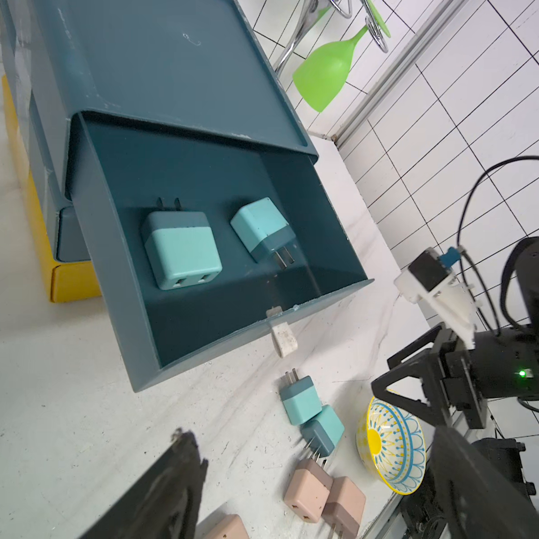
the teal-blue plastic drawer box at pixel (156,113) or the pinkish-beige plug at pixel (306,495) in front:
The teal-blue plastic drawer box
the pinkish-beige plug at pixel (306,495) width:
46 millimetres
